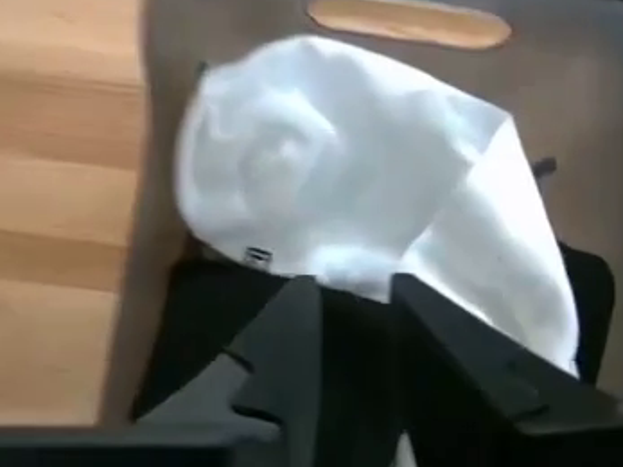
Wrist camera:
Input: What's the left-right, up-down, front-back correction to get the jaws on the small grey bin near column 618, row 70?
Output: 10.5 centimeters right; 2.3 centimeters up; 12.2 centimeters forward.
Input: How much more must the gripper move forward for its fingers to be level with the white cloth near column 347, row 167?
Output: 7.3 centimeters.
